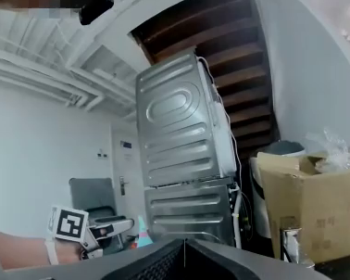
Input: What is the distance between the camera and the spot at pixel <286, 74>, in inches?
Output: The spot at pixel <286, 74> lies at roughly 46.2 in from the camera.
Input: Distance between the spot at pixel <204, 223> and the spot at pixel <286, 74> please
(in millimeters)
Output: In the real scene, the spot at pixel <204, 223> and the spot at pixel <286, 74> are separated by 1613 mm, point to point.
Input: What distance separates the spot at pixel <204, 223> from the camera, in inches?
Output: Seen from the camera, the spot at pixel <204, 223> lies at a depth of 23.3 in.
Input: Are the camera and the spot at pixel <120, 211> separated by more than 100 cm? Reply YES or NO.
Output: YES
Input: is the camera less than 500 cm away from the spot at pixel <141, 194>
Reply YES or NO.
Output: YES
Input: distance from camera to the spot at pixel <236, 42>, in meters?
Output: Looking through the camera, the spot at pixel <236, 42> is about 1.352 m away.
